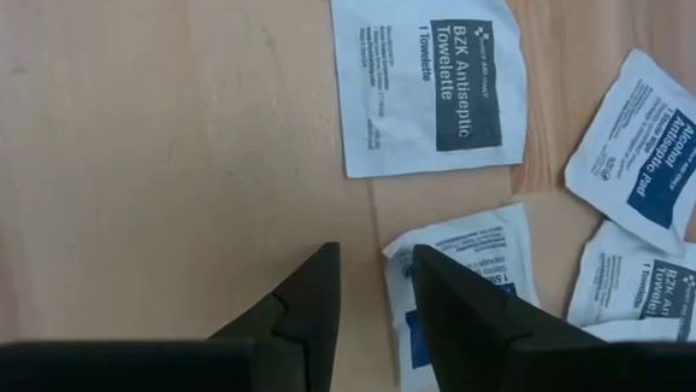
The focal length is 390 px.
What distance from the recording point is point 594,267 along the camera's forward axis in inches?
4.95

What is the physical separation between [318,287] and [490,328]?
0.032 metres

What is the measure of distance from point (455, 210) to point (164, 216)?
0.081m

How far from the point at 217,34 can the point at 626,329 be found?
155mm

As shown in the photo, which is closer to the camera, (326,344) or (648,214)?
(326,344)

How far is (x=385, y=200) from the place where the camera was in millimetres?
111

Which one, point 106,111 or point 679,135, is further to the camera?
point 679,135

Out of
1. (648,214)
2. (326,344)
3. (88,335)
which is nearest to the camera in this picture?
(326,344)

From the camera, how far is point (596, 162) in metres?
0.124

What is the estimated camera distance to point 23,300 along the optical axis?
9.5cm

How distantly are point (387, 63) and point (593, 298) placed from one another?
9.9cm

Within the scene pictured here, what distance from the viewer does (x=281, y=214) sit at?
10.6cm

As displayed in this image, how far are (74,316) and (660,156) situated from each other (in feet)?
0.592

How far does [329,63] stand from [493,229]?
0.068 m

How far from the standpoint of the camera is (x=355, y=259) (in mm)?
111

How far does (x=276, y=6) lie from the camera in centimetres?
10.1

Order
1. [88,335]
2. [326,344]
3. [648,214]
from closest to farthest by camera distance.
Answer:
[326,344] → [88,335] → [648,214]

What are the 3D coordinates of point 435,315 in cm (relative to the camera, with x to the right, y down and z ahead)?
(1.9, 2.7, 8.8)

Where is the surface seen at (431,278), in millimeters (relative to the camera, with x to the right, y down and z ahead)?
(19, 19, 89)

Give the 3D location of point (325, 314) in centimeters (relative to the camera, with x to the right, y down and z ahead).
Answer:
(-0.4, 2.2, 7.4)

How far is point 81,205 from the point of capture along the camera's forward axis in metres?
0.096

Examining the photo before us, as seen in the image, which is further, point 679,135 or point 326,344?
point 679,135

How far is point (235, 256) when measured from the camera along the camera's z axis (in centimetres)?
10.4
